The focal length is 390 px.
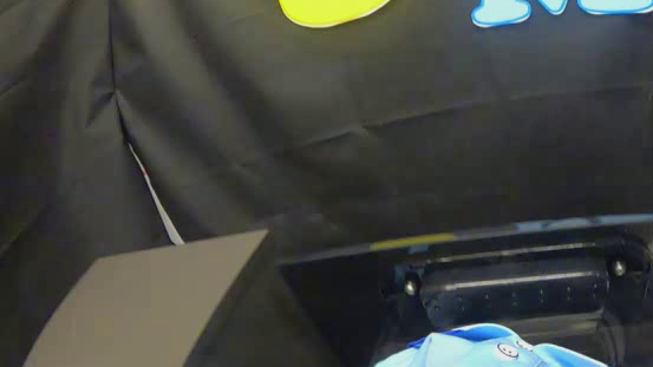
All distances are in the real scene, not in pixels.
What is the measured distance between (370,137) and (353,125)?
0.159 ft

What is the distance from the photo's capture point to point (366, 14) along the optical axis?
0.756 meters

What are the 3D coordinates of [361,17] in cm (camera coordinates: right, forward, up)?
(3.8, 76.2, 40.6)

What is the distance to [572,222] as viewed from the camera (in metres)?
0.222

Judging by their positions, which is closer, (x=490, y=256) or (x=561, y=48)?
(x=490, y=256)

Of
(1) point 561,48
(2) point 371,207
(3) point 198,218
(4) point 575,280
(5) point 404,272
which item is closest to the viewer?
(4) point 575,280

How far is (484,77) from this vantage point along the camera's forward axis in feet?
2.286

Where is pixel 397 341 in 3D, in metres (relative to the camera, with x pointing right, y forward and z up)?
(0.058, 0.326, -0.166)

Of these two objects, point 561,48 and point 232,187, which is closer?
point 561,48

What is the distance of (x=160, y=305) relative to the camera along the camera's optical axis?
33.5cm

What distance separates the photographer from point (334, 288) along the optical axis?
0.313 meters

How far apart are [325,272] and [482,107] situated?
578 mm

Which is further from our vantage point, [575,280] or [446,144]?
[446,144]

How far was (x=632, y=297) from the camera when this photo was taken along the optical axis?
0.213 m

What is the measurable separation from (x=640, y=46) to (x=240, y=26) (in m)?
0.848

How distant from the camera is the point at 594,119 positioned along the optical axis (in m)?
0.613

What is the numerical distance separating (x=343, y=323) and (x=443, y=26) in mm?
651

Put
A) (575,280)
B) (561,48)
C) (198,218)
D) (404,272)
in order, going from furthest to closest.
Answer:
1. (198,218)
2. (561,48)
3. (404,272)
4. (575,280)

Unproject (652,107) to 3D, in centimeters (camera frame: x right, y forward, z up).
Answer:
(58.9, 53.7, 20.5)

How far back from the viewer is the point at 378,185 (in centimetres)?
89.4

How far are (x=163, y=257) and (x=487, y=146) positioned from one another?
644 millimetres

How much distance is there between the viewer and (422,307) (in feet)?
0.953

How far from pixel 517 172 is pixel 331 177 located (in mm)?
427
